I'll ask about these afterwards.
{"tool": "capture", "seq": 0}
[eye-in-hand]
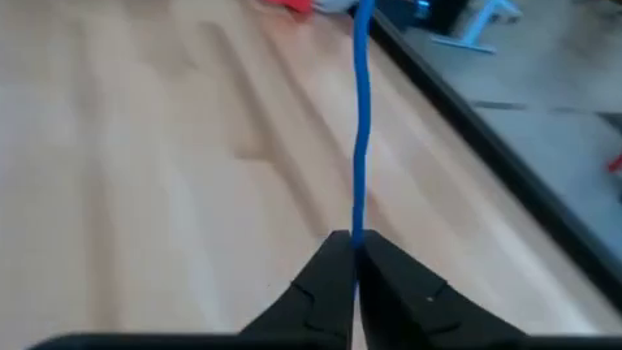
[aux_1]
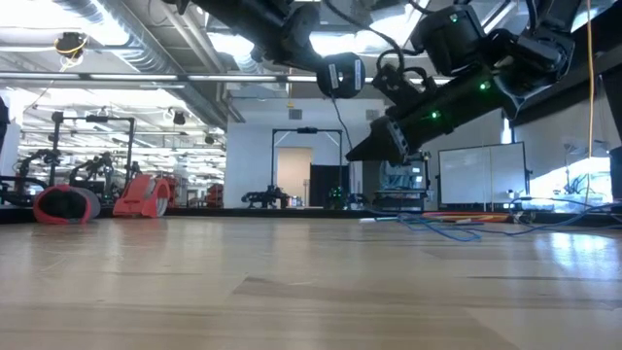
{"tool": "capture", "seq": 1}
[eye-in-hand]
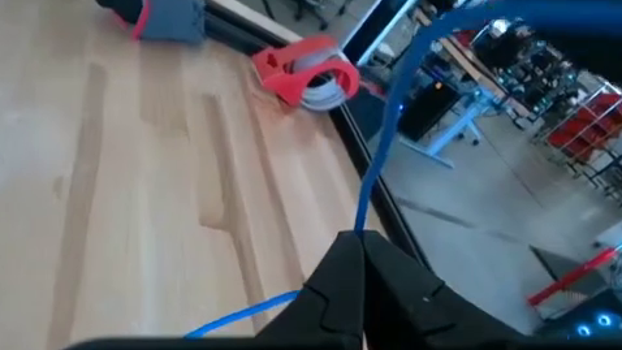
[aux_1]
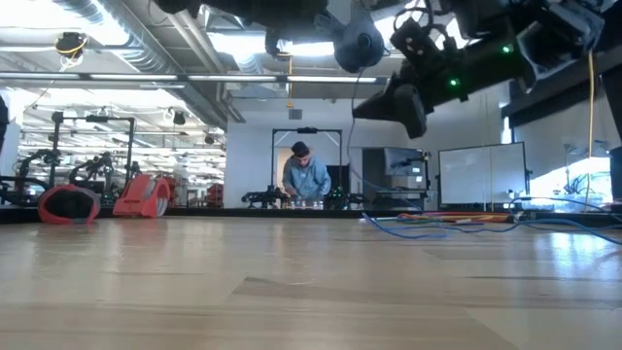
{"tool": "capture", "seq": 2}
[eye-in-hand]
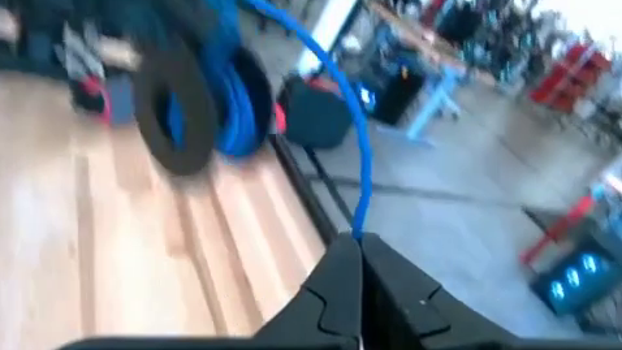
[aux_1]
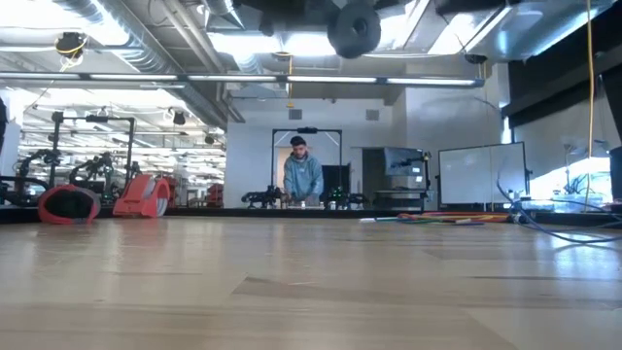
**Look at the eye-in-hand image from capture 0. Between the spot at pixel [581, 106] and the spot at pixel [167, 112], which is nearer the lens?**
The spot at pixel [167, 112].

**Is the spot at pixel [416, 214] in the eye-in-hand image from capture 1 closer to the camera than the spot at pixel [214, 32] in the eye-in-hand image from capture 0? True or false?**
False.

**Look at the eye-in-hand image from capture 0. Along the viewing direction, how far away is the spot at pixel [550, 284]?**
About 0.288 m.

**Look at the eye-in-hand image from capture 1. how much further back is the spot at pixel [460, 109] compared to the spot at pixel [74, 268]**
About 3.169 m.

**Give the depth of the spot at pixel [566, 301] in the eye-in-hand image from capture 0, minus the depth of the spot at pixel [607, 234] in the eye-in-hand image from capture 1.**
-4.540 m.

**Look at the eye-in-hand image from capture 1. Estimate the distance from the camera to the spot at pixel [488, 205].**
About 3.458 m.

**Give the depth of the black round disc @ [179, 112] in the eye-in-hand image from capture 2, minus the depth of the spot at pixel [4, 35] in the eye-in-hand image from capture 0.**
-0.070 m.

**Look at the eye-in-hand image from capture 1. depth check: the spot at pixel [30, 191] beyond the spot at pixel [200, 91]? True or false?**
False.

